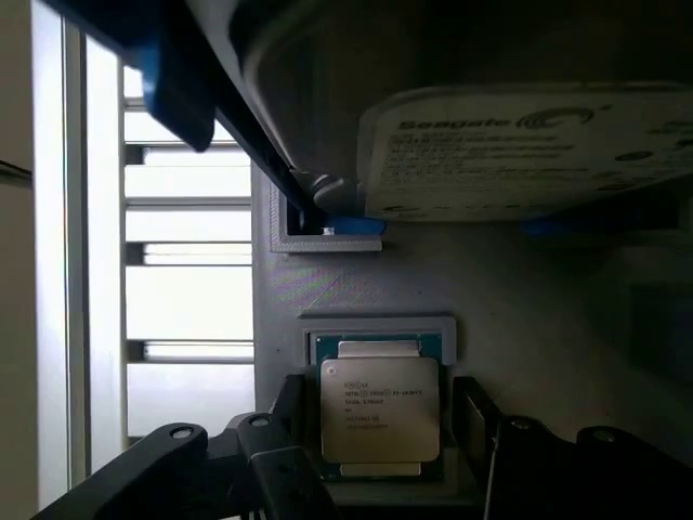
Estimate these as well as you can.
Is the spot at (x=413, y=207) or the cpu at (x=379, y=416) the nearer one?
The spot at (x=413, y=207) is nearer the lens.

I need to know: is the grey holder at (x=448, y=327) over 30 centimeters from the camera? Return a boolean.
False

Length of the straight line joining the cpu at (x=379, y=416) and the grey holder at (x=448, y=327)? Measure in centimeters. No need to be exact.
Roughly 4 centimeters in a straight line.

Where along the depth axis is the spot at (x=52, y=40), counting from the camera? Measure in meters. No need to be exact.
I'd say 0.17 meters.

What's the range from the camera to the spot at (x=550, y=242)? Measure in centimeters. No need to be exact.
Around 16 centimeters.

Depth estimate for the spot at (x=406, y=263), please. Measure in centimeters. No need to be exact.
The camera is 16 centimeters from the spot at (x=406, y=263).

